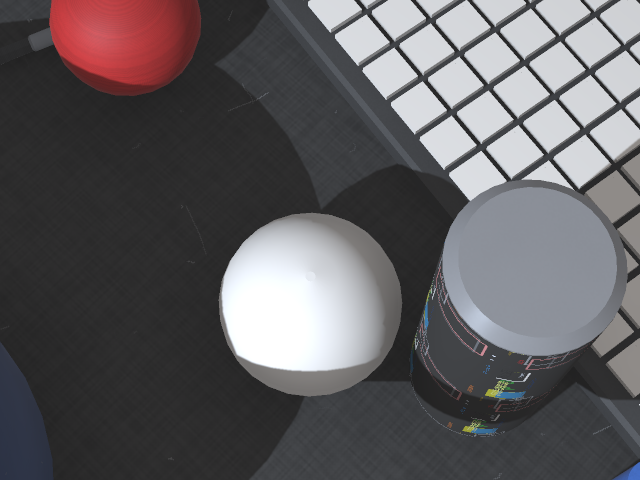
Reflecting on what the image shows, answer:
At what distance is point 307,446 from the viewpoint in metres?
0.460

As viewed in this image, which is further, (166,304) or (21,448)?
(166,304)

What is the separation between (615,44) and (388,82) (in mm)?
95

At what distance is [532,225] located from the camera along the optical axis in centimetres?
34.7

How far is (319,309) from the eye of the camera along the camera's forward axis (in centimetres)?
41.1

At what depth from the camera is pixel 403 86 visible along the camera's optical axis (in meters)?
0.493

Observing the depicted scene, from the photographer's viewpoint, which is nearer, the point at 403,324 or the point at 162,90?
the point at 403,324

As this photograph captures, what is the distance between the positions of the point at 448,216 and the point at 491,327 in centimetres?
14.7

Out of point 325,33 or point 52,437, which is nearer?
point 52,437

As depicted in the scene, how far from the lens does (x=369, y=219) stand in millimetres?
491

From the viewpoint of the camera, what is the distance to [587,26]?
50.2 centimetres

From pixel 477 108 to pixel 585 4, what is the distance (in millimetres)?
69

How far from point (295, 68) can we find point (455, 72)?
68mm

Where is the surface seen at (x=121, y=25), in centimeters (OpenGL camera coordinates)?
(-7.5, 8.1, -46.1)

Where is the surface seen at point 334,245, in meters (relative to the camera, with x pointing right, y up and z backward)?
(0.005, -0.002, -0.420)

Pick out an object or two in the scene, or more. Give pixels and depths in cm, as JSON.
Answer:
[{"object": "ball", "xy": [310, 304], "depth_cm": 41.0}]

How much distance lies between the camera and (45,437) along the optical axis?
45.5 centimetres

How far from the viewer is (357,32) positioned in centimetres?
50.0
